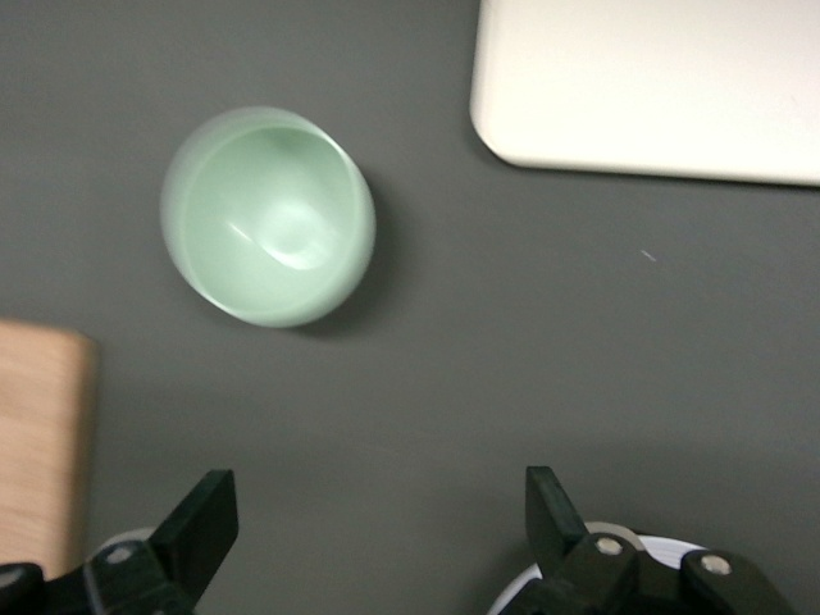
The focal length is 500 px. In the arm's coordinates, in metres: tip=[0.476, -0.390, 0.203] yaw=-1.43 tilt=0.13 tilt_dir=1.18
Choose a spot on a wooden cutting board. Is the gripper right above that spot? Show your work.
Wooden cutting board: pixel (46, 364)
Spot straight below the gripper: (431, 389)
Error right in the picture ≈ -0.307 m
Error up in the picture ≈ 0.020 m
Picture right, in the arm's axes = (cos(yaw), sin(yaw)) = (cos(-1.43), sin(-1.43)) = (0.140, -0.990)
Picture up, in the arm's axes = (-sin(yaw), cos(yaw)) = (0.990, 0.140)
Move = error right × picture right + error up × picture up = -0.307 × (0.140, -0.990) + 0.020 × (0.990, 0.140) = (-0.023, 0.307) m
Goal = tip + move = (0.476, -0.390) + (-0.023, 0.307) = (0.453, -0.083) m
Distance to move = √((-0.023)² + 0.307²) = 0.308 m
Lined up (within 0.02 m)? 0.308 ≥ 0.02, so no
